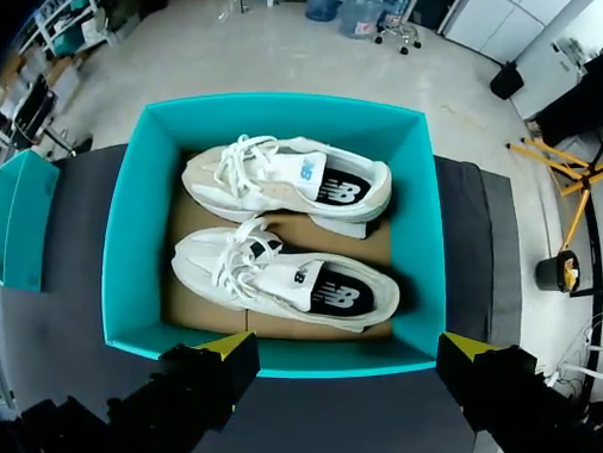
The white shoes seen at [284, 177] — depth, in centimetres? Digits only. 27.8
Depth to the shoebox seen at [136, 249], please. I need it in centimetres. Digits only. 28.1
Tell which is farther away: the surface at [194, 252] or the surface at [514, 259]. surface at [514, 259]
